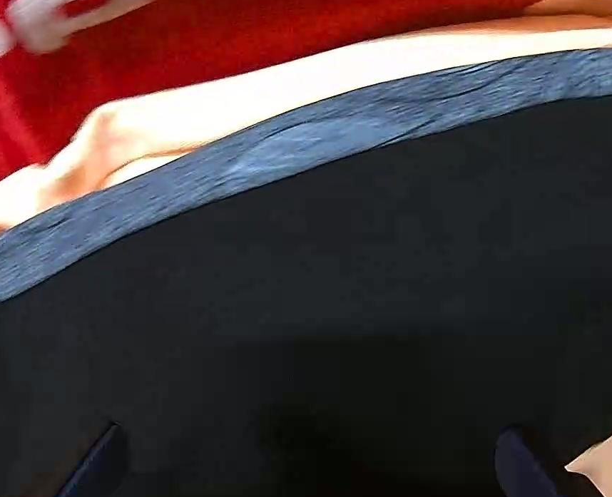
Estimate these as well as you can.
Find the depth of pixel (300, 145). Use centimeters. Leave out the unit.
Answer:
19.1
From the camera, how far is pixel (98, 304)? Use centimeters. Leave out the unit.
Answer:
18.4
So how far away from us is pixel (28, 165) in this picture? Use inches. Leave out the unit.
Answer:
8.8
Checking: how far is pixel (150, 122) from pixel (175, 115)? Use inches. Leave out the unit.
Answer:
0.6
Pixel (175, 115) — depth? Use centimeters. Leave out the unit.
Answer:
21.1
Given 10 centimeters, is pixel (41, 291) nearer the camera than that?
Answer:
no
